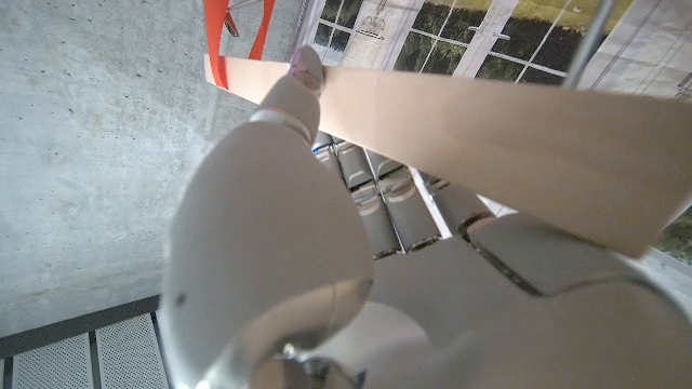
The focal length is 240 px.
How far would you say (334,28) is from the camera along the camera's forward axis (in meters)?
0.743

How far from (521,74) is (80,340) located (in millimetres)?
1646

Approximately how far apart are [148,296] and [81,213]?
1.791ft

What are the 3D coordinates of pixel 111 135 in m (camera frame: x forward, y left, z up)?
(0.755, 0.718, 0.188)

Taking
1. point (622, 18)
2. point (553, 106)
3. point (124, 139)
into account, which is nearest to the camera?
point (553, 106)

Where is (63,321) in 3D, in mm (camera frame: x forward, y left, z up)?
(987, 1137, -456)

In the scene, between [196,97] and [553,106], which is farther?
[196,97]

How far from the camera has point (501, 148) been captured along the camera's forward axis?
2.77 inches

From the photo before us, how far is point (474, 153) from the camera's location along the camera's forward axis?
76 mm

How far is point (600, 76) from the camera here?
1.208 ft

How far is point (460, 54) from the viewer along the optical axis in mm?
500

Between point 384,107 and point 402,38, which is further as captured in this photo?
point 402,38

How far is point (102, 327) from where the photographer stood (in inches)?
40.48

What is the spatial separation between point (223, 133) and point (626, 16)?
3.566 ft

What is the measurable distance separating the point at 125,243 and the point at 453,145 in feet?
4.214

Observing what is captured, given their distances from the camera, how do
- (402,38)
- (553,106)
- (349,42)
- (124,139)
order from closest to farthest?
(553,106) → (402,38) → (349,42) → (124,139)

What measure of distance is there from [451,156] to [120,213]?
46.74 inches

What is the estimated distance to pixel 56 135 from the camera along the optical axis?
2.221 feet

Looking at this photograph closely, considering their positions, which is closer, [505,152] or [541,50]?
[505,152]

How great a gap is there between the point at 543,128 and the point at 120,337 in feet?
4.918

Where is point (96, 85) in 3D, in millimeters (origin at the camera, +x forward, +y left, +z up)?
(674, 683, 296)

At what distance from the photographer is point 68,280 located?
35.88 inches

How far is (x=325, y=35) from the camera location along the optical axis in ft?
2.529
